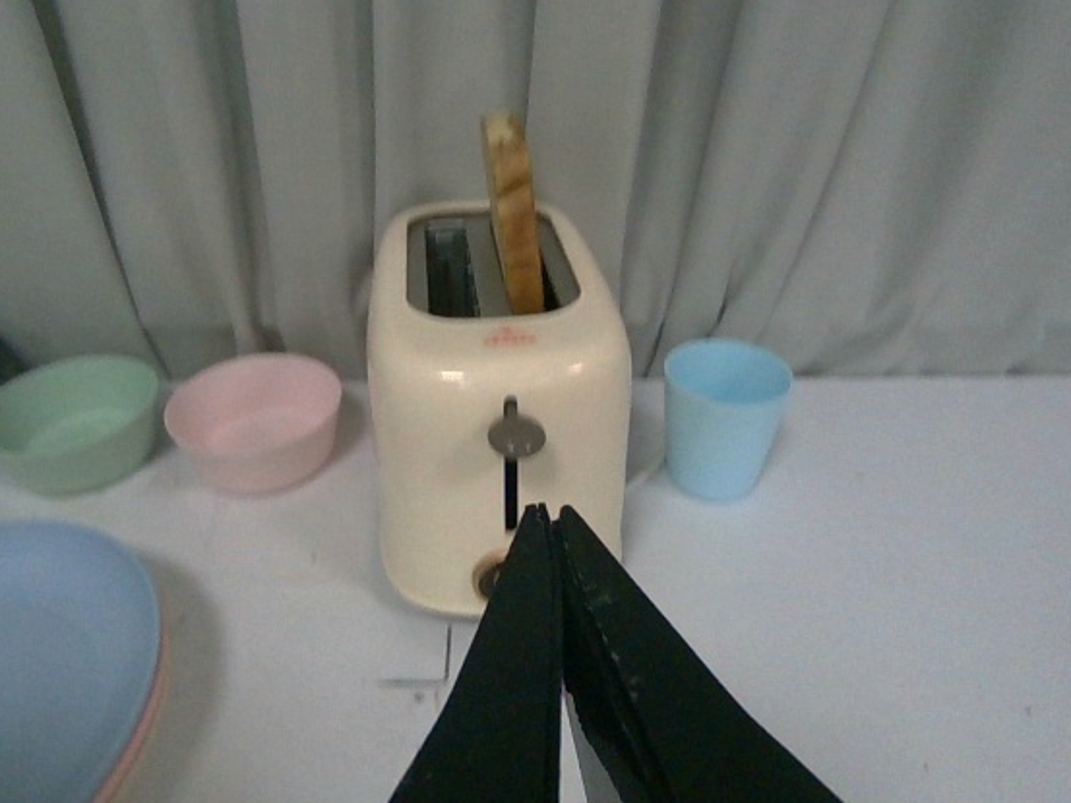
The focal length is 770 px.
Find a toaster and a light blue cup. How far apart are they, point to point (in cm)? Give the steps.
Toaster: pixel (500, 407), depth ≈ 33.5 cm
Light blue cup: pixel (729, 387), depth ≈ 49.5 cm
Difference across the image ≈ 15.6 cm
Depth difference = 49.5 − 33.5 = 16.0 cm
Distance = √(difference across the image² + depth difference²) = √(15.6² + 16.0²) = 22.3 cm
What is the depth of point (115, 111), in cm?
49.7
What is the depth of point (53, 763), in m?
0.335
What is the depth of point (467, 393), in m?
0.335
